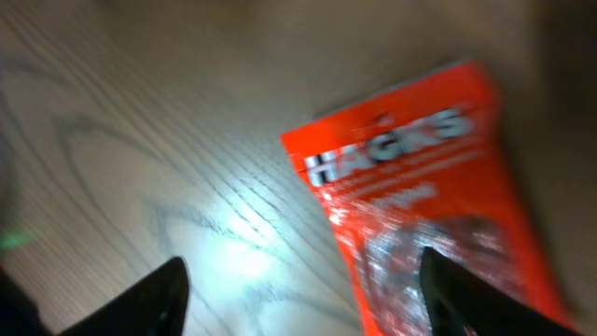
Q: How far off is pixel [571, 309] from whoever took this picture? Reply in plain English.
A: Roughly 17.4 cm.
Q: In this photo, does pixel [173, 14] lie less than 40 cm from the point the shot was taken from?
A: yes
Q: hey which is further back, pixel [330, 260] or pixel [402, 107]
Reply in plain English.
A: Farther: pixel [330, 260]
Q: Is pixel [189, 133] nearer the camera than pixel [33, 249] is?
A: yes
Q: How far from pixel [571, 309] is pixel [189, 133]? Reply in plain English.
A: Looks like 26.5 cm.
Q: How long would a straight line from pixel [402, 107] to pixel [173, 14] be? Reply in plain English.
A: About 17.5 cm.
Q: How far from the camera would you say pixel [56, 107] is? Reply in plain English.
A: I'd estimate 24.9 cm.
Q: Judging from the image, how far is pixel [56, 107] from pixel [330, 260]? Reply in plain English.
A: Estimated: 25.3 cm.
